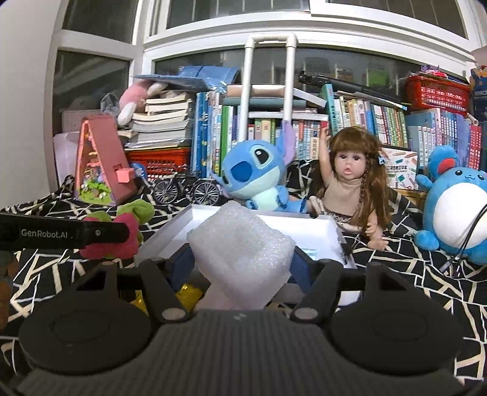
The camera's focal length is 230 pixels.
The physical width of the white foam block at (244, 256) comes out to 6.8 centimetres.
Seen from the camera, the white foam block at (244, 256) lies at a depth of 13.8 centimetres.
